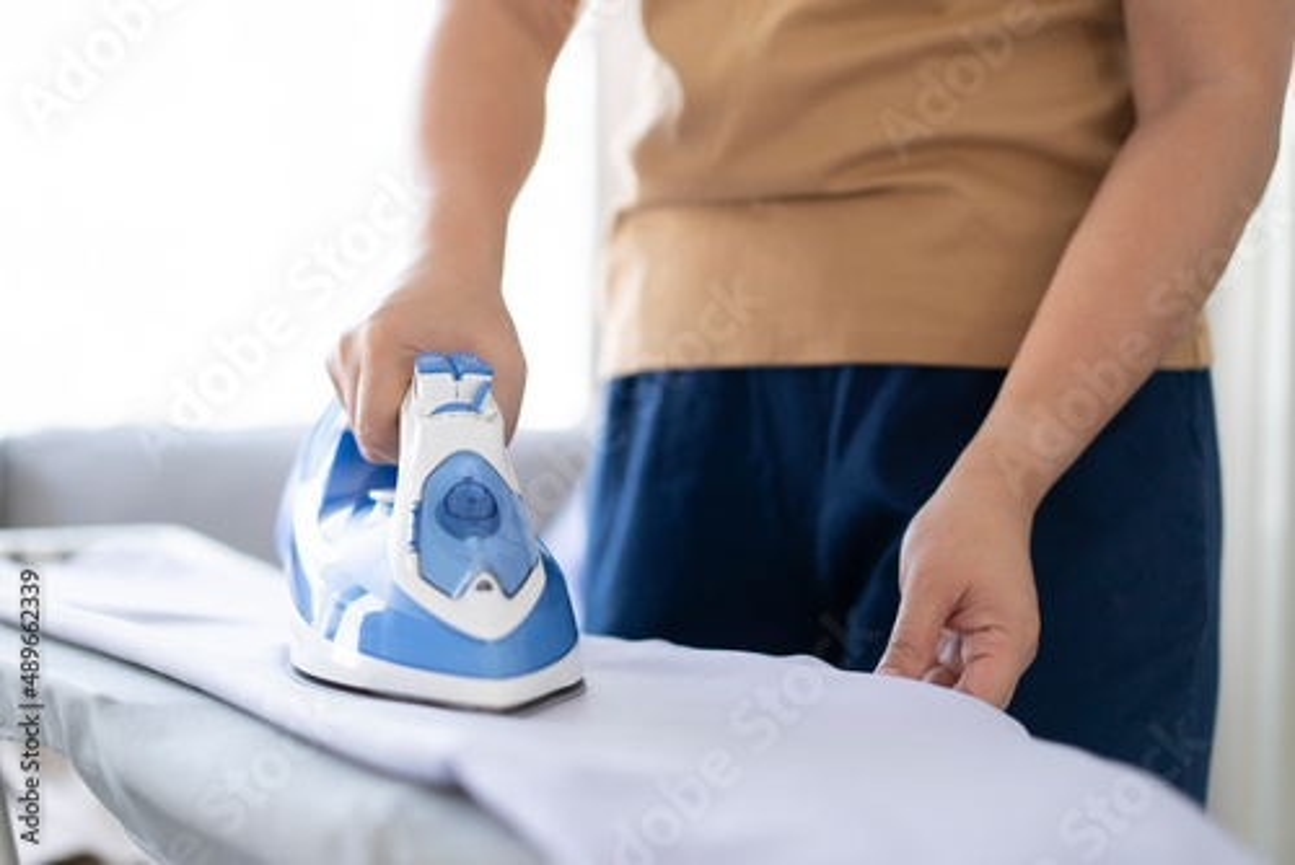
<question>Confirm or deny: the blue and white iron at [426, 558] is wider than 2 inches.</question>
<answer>yes</answer>
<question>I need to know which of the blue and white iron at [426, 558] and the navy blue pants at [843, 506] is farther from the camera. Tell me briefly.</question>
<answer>The navy blue pants, I'd say.</answer>
